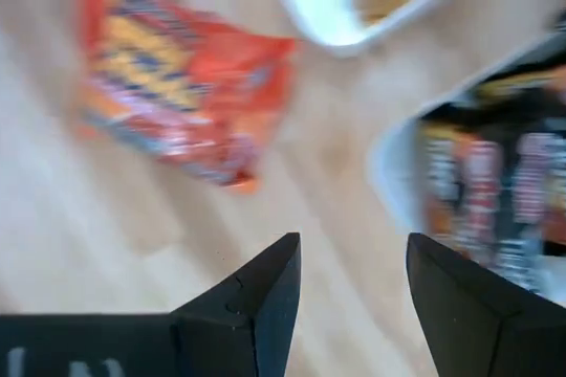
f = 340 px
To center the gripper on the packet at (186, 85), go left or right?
I'm going with left.
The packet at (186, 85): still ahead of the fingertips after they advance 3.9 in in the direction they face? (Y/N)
Y
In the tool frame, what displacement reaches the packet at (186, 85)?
Go 4.0 in left, 1.7 in up and 5.2 in forward.
